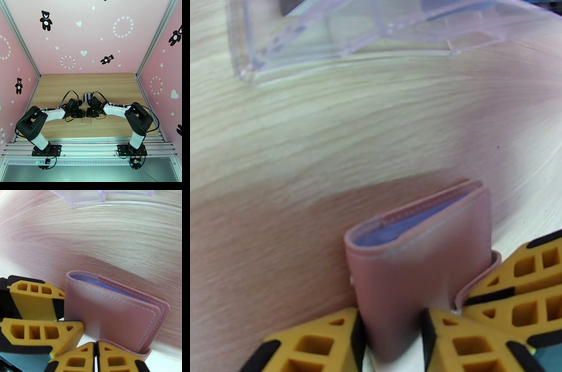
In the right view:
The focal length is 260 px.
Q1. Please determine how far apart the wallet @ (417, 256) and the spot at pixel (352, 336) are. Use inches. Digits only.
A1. 1.3

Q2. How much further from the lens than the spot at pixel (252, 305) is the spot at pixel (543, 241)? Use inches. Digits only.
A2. 0.9

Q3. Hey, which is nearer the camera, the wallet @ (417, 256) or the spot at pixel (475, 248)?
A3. wallet @ (417, 256)

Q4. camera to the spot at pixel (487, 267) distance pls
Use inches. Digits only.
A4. 4.5

